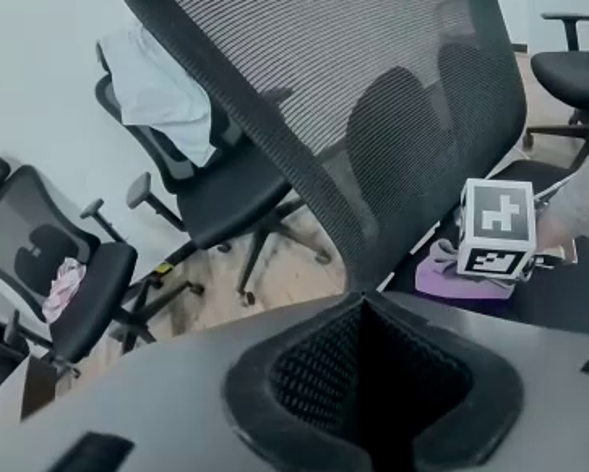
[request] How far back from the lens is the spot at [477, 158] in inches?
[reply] ~11.7 in.
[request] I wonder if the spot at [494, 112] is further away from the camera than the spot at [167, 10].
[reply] Yes.
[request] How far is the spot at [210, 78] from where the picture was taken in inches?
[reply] ~7.0 in.
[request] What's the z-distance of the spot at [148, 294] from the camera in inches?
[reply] ~57.3 in.
